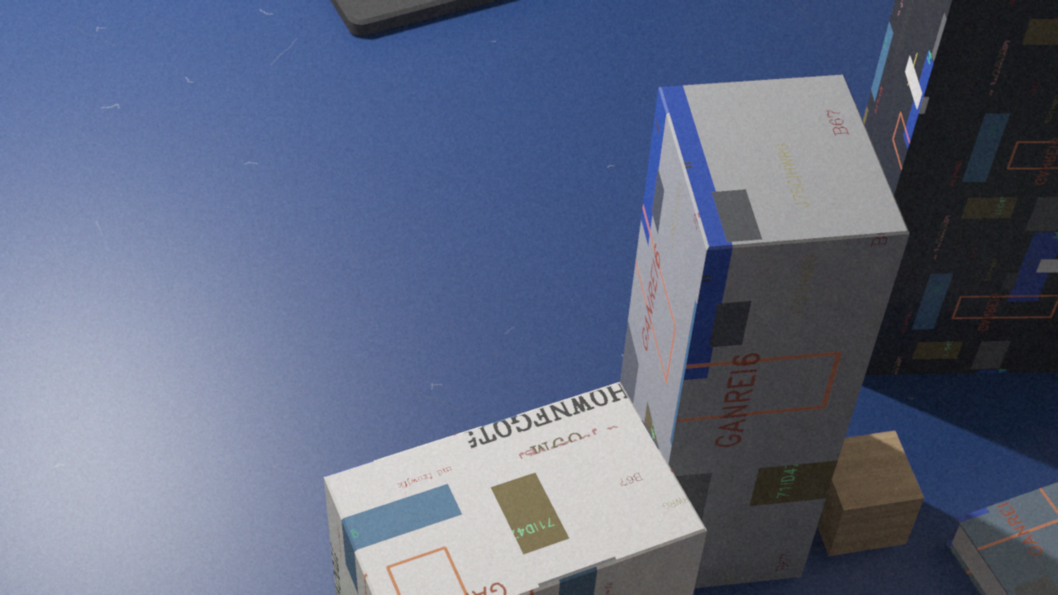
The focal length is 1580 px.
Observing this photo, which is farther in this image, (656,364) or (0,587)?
(0,587)

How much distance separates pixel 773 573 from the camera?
66.2cm

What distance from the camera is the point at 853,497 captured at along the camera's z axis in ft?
2.146

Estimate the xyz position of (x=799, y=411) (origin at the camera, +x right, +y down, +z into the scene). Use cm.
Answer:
(9.9, 4.1, 57.6)

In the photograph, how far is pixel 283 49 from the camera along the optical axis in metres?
0.881

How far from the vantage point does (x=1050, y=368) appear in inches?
29.33

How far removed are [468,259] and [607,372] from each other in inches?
3.78

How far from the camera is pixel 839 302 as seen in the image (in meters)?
0.531

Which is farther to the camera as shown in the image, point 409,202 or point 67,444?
point 409,202

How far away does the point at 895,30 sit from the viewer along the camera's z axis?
2.121ft

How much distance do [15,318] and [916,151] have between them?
0.418 m

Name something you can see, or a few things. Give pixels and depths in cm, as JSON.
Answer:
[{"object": "block", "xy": [869, 496], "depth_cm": 65.5}]

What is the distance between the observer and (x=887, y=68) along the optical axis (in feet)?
2.161

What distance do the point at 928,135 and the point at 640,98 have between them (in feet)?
0.857

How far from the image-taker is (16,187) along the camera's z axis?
0.803 meters

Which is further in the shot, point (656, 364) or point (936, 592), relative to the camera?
point (936, 592)

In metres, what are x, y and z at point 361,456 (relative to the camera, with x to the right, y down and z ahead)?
(-0.074, 0.070, 0.701)

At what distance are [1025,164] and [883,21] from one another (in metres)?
0.296
